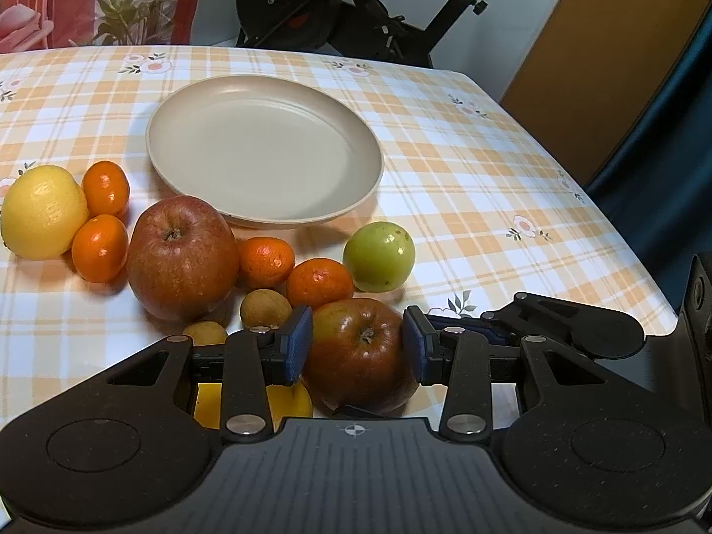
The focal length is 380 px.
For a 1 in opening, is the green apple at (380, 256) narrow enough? Nope
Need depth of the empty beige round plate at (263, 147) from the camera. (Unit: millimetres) 310 mm
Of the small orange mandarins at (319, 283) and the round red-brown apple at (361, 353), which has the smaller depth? The round red-brown apple
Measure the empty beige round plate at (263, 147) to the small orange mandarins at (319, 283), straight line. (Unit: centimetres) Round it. 16 cm
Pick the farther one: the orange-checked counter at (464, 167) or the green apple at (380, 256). The orange-checked counter
